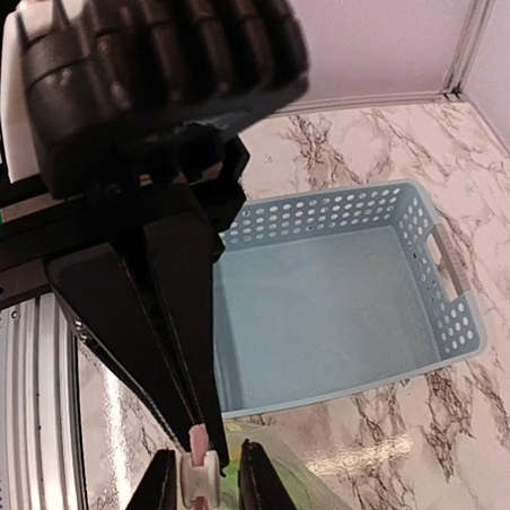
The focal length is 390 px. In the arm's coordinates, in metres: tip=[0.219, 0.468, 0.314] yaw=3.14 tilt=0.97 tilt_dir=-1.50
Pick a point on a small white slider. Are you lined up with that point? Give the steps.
Small white slider: pixel (200, 475)
Going straight down, the gripper lands at: (208, 464)
Error right in the picture ≈ -0.002 m
Error up in the picture ≈ -0.003 m
Picture right, in the arm's axes = (cos(yaw), sin(yaw)) = (cos(3.14), sin(3.14)) = (-1.000, 0.002)
Picture up, in the arm's axes = (-sin(yaw), cos(yaw)) = (-0.002, -1.000)
Move = error right × picture right + error up × picture up = -0.002 × (-1.000, 0.002) + (-0.003) × (-0.002, -1.000) = (0.002, 0.003) m
Target = tip + move = (0.219, 0.468) + (0.002, 0.003) = (0.221, 0.471) m
Distance to move = √(0.002² + 0.003²) = 0.004 m
Lined up (within 0.02 m)? 0.004 < 0.02, so yes
